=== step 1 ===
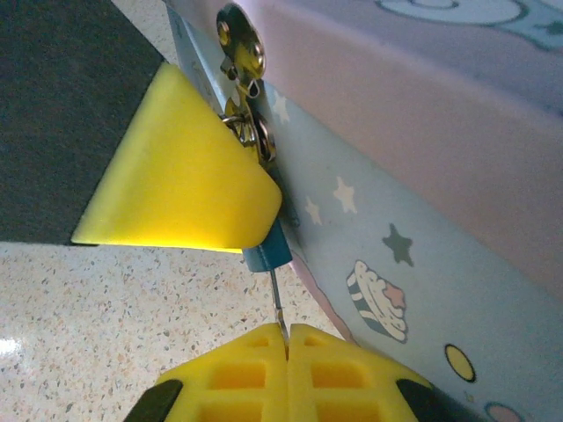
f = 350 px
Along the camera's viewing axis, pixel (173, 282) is 20.5 centimeters out.
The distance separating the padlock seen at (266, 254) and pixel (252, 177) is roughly 2.0 centimeters.
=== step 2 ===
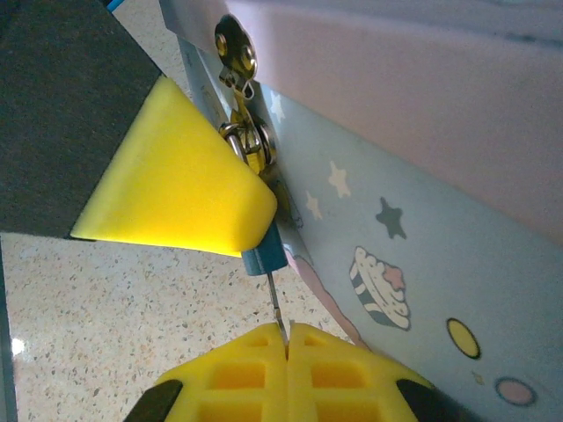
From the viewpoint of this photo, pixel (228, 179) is 7.4 centimeters away.
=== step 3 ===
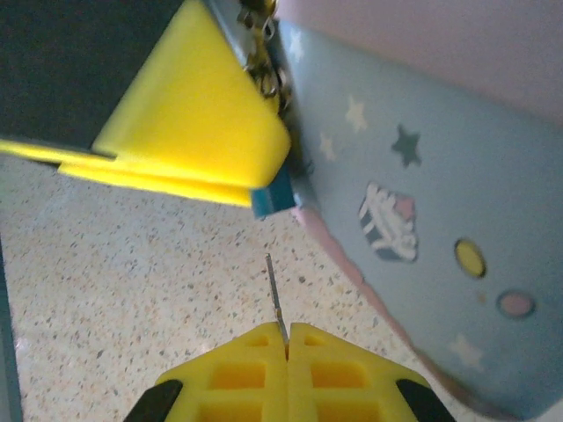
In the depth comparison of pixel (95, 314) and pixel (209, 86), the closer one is pixel (209, 86).
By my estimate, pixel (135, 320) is 21.1 centimeters from the camera.
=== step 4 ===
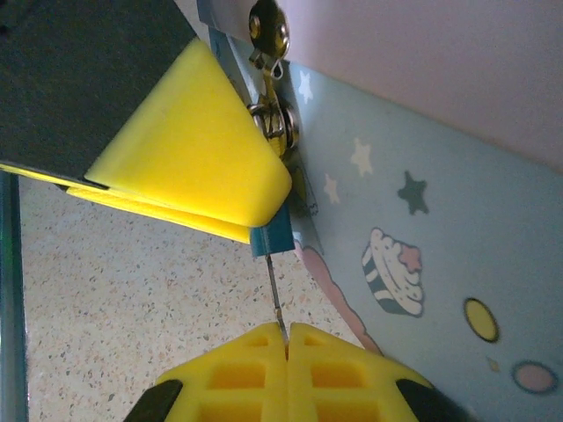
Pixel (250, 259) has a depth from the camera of 22.5 centimeters.
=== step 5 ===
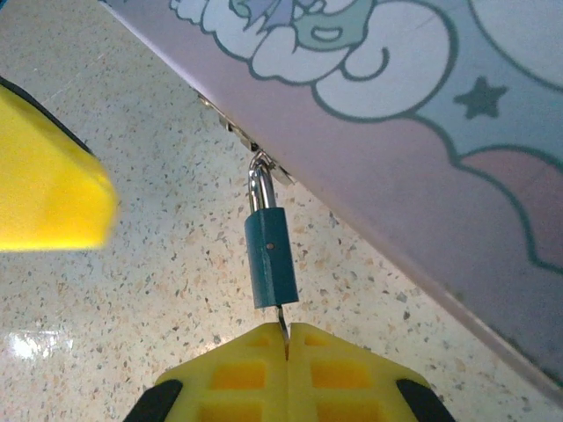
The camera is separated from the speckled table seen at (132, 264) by 17.4 centimeters.
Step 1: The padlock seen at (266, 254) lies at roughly 8.4 centimeters from the camera.
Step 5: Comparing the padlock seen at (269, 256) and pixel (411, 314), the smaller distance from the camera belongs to the padlock seen at (269, 256).
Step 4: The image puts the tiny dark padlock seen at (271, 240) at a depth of 8.7 centimeters.
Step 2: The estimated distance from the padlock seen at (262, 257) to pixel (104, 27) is 5.8 centimeters.
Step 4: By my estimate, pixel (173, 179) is 7.0 centimeters from the camera.
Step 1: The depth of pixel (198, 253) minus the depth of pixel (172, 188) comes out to 14.4 centimeters.
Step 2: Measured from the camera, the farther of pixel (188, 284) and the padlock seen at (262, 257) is pixel (188, 284).
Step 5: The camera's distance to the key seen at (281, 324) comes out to 8.9 centimeters.
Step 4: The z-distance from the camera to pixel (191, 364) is 7.0 centimeters.
